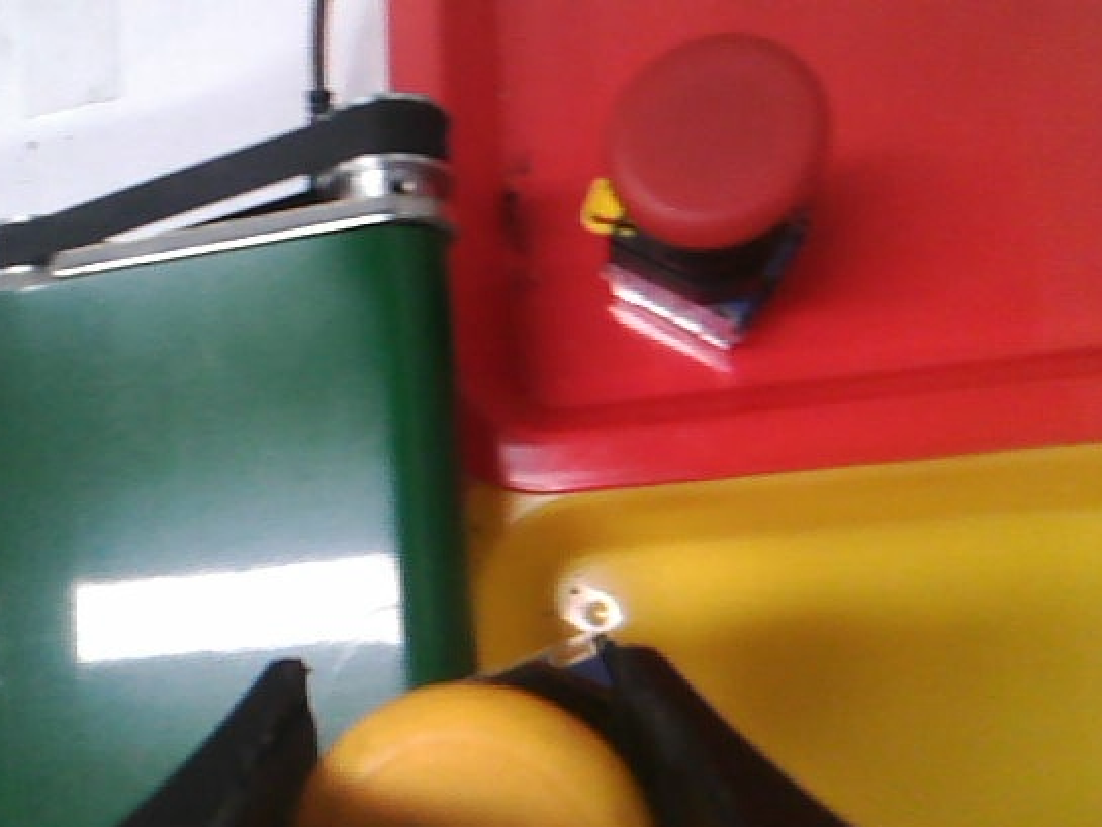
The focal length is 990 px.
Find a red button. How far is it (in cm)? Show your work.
Position in the image: (714, 140)
Endpoints: (607, 141), (825, 141)
Size in pixels = 825 − 607 = 218 px
Actual size ≈ 3.7 cm
Depth = focal length × actual size ÷ size in pixels = 990 × 3.7 ÷ 218 = 16.8 cm
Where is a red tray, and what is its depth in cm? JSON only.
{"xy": [935, 324], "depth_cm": 23.4}
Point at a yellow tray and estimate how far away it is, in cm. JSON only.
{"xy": [894, 625], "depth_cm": 22.8}
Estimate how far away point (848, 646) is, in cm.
22.9
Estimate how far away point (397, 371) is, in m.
0.189
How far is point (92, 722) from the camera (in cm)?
19.2
